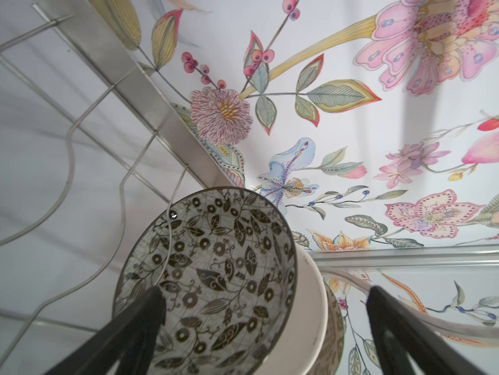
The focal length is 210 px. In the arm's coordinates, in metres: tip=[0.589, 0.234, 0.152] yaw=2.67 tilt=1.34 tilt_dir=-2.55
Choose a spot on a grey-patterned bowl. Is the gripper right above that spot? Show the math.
Grey-patterned bowl: at (228, 280)
Going straight down, the gripper lands at: (101, 303)
Error right in the picture ~ 0.052 m
Error up in the picture ~ 0.017 m
Picture right, in the arm's axes = (cos(yaw), sin(yaw)) = (cos(2.67), sin(2.67)) = (-0.891, 0.454)
Picture up, in the arm's axes = (-sin(yaw), cos(yaw)) = (-0.454, -0.891)
Move = error right * picture right + error up * picture up = 0.052 * (-0.891, 0.454) + 0.017 * (-0.454, -0.891) = (-0.054, 0.008) m
New position = tip + move = (0.589, 0.234) + (-0.054, 0.008) = (0.535, 0.242) m
Distance to move = sqrt((-0.054)**2 + 0.008**2) = 0.055 m
Lined up (within 0.02 m)? 0.055 >= 0.02, so no
